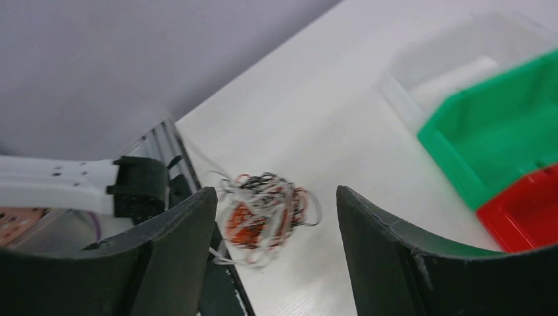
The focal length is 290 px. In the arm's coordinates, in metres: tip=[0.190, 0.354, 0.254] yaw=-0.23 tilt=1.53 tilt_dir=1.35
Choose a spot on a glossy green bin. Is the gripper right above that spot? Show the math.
Glossy green bin: at (489, 134)
Where the gripper would land: (358, 290)
Offset right in the picture ≈ 0.200 m
Offset up in the picture ≈ 0.170 m
Picture right, in the arm's axes = (cos(yaw), sin(yaw)) = (cos(-0.23), sin(-0.23)) = (0.974, -0.228)
Picture up, in the arm's axes = (-sin(yaw), cos(yaw)) = (0.228, 0.974)
Move = offset right × picture right + offset up × picture up = 0.200 × (0.974, -0.228) + 0.170 × (0.228, 0.974) = (0.234, 0.120) m
Target = tip + move = (0.190, 0.354) + (0.234, 0.120) = (0.424, 0.474) m
Distance to move = √(0.234² + 0.120²) = 0.263 m
Lined up (within 0.02 m)? 0.263 ≥ 0.02, so no
